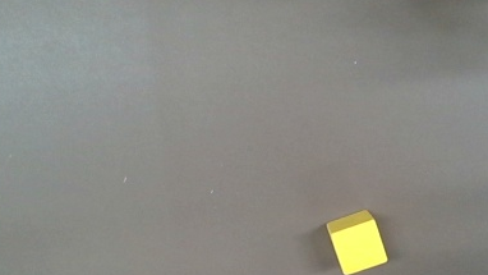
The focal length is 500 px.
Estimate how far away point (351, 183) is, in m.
0.56
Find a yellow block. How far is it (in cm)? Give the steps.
Position in the image: (353, 233)
Endpoints: (348, 216), (366, 267)
Size in pixels = √((366 - 348)² + (267 - 216)²) = 54 px
Actual size ≈ 5.8 cm
Distance from the camera = focal length · actual size / size in pixels = 500 · 5.8 / 54 = 53.7 cm
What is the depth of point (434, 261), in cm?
57.5
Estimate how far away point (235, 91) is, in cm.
53.4
